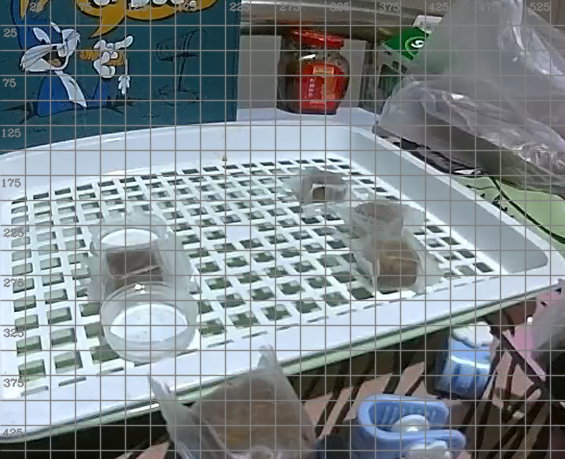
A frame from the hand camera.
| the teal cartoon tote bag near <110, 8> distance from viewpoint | 0.433 metres |
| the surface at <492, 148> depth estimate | 0.469 metres |
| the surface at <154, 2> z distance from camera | 0.448 metres |
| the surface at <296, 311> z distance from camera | 0.230 metres |
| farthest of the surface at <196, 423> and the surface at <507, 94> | the surface at <507, 94> |
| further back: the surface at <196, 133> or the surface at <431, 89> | the surface at <431, 89> |
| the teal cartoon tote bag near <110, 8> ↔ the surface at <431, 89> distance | 0.341 metres |
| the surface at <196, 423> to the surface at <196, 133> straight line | 0.302 metres |
